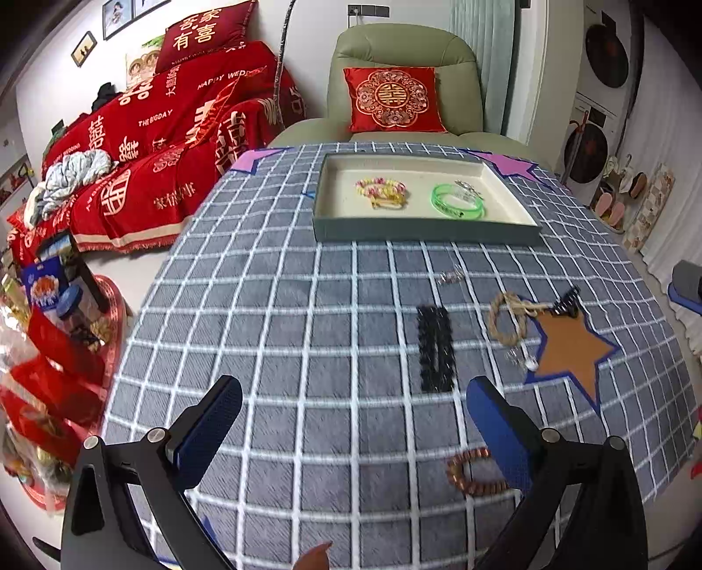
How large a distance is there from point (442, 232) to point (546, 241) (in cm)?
18.2

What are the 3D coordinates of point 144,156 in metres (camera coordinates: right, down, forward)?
(-1.331, -0.913, 1.147)

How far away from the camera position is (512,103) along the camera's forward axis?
96.4 centimetres

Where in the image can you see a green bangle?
(458, 202)

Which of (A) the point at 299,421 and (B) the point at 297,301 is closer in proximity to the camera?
(A) the point at 299,421

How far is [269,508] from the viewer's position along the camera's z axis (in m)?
0.136

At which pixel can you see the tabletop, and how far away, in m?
(271, 333), 0.227 m

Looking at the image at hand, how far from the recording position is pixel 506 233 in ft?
0.943

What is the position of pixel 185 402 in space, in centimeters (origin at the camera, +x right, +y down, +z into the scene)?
(-14.1, 8.6, 18.3)

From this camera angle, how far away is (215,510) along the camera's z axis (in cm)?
13.0

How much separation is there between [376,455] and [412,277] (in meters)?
0.172

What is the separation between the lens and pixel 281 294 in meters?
0.255

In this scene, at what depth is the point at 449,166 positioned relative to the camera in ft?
1.386

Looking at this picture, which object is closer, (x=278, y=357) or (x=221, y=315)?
(x=278, y=357)

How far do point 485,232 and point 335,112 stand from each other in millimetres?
1158

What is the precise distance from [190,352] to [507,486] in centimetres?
28.5

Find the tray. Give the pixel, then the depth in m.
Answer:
(421,232), 0.292 m

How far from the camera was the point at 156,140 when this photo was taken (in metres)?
1.124

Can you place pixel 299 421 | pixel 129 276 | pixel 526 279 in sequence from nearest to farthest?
pixel 299 421, pixel 526 279, pixel 129 276

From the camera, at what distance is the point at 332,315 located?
239 millimetres
